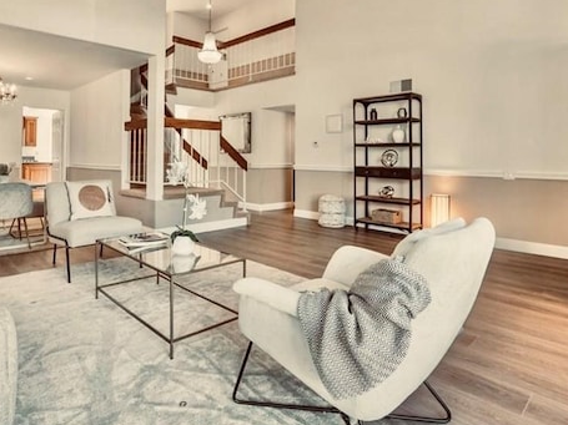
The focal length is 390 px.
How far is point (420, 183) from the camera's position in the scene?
225 inches

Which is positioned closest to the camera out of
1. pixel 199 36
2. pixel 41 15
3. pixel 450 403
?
pixel 450 403

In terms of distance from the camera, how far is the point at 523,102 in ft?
15.6

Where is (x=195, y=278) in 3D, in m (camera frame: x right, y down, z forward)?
(-0.80, 0.59, 3.52)

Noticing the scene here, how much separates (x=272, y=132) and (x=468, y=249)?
7086 mm

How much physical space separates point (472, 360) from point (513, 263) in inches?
99.0

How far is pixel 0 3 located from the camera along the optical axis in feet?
11.7

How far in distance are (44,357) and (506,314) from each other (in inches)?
120

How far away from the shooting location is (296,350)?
1.49 meters

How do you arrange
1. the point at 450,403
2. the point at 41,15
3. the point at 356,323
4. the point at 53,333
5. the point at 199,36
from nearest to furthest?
the point at 356,323 → the point at 450,403 → the point at 53,333 → the point at 41,15 → the point at 199,36

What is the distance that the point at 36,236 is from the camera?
5163mm

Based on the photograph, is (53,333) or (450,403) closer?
(450,403)

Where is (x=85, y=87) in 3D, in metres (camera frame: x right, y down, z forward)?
(-3.63, -2.28, 6.89)

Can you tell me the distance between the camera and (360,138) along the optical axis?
6.27 metres

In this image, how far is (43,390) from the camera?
5.96ft

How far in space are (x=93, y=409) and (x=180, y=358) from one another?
0.55 metres

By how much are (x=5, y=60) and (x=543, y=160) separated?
6847 millimetres

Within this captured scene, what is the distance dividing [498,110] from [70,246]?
4986 millimetres

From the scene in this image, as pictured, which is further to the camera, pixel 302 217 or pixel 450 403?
pixel 302 217

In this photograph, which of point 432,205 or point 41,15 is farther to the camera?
point 432,205

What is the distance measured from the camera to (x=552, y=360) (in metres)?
2.34

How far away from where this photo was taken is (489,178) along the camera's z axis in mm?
5097

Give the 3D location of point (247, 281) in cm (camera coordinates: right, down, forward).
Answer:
(-15, 28, 162)
